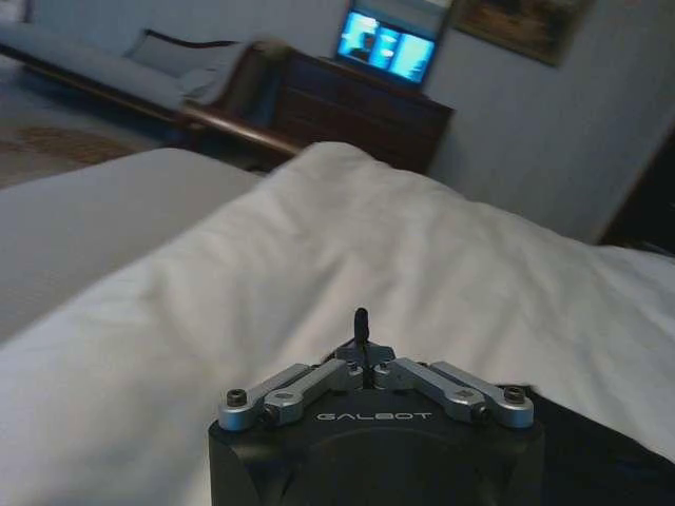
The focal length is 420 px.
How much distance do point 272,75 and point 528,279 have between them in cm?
260.0

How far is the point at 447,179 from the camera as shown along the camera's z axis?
3.281 meters

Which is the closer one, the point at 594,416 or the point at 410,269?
the point at 594,416

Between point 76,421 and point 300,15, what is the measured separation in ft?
10.904

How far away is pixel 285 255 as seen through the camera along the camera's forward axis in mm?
464

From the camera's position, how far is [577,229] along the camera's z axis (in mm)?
3311

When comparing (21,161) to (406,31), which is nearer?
(21,161)

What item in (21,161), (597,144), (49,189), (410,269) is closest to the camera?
(410,269)

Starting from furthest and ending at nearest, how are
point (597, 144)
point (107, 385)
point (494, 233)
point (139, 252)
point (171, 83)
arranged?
point (597, 144) → point (171, 83) → point (494, 233) → point (139, 252) → point (107, 385)

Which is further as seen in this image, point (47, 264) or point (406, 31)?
point (406, 31)

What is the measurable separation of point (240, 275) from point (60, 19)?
3.874 meters

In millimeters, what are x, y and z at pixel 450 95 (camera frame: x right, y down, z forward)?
(821, -1207, 3064)

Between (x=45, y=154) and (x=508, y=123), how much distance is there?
296.8 centimetres

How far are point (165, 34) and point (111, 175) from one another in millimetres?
2701

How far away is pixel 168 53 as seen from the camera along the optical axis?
3069 millimetres

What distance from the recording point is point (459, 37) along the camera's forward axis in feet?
9.573

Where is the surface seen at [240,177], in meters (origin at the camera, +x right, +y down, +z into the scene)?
(-0.317, -0.261, 1.337)

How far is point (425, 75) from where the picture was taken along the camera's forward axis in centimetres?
300.9

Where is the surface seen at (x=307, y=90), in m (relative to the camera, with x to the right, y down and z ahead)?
(-0.210, -1.101, 2.710)

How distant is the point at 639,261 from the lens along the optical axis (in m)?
1.306

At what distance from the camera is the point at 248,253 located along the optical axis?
430mm

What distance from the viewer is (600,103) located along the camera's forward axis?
2.971 m

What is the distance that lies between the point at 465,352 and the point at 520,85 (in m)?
3.099
